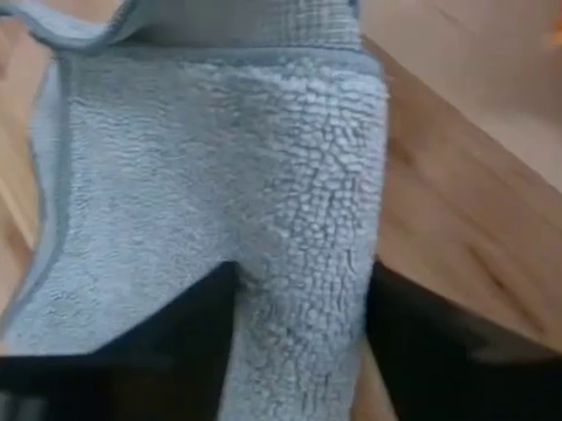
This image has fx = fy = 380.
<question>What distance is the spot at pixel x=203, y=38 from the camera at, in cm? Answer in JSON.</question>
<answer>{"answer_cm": 10.5}</answer>
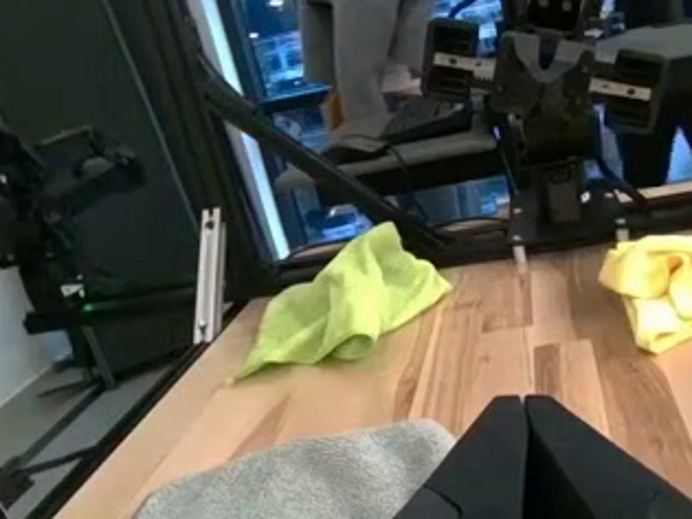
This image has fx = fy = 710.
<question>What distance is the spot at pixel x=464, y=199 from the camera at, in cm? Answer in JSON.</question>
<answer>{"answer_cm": 111.5}</answer>
